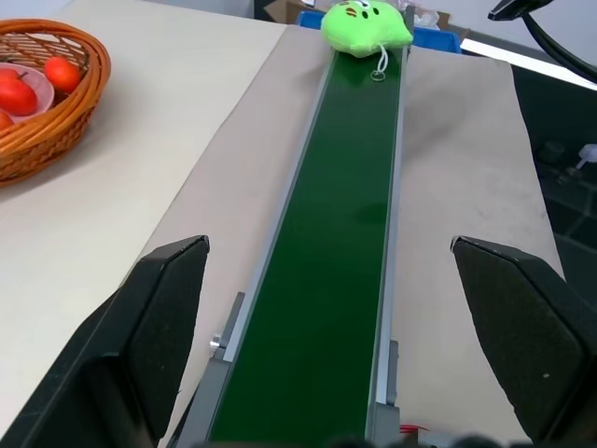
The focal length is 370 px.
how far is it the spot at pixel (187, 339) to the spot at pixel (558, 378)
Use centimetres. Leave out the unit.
7.4
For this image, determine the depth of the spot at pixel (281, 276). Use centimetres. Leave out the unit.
25.1
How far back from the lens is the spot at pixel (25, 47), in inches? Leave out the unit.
17.0
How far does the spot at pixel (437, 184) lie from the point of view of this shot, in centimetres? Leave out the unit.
41.1
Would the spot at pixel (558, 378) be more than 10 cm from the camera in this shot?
No.
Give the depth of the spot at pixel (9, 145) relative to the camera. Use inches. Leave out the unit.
12.1
